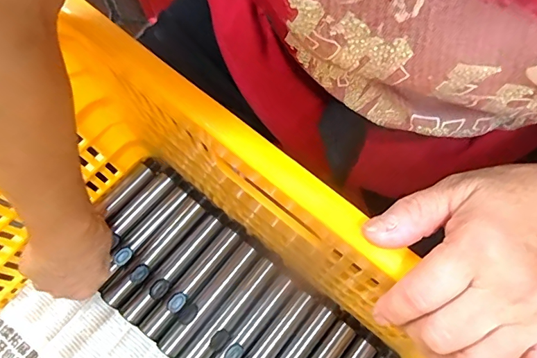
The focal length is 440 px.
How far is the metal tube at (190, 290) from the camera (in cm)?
47.4
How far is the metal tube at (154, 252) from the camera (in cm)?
48.1
